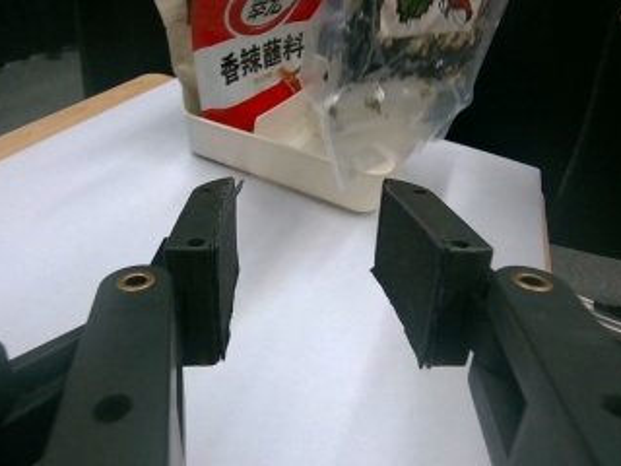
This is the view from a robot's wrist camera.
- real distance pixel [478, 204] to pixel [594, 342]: 41.7 cm.
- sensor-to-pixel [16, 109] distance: 174.7 cm.
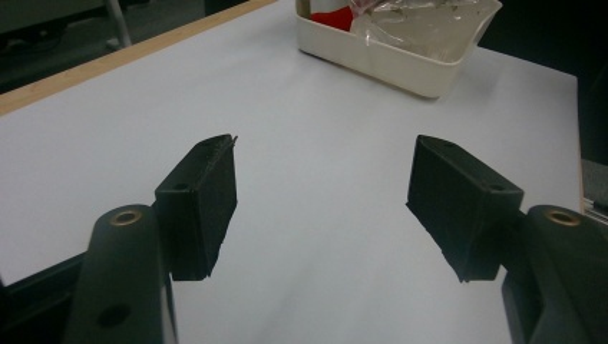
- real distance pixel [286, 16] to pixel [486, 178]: 54.2 cm.
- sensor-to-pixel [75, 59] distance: 161.1 cm.
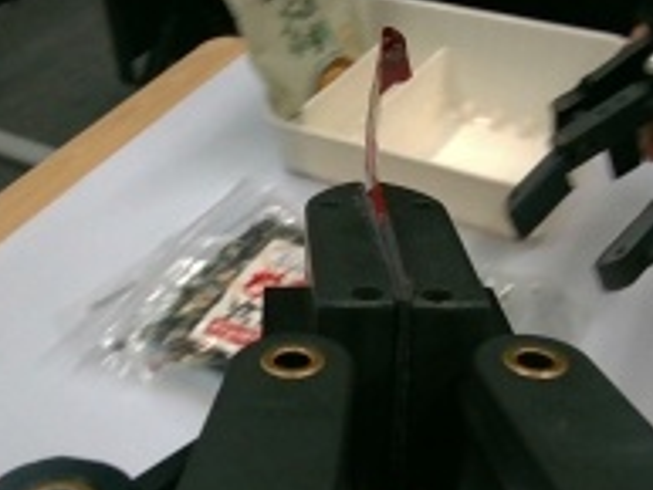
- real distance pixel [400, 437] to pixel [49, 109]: 206.8 cm.
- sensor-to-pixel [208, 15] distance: 155.6 cm.
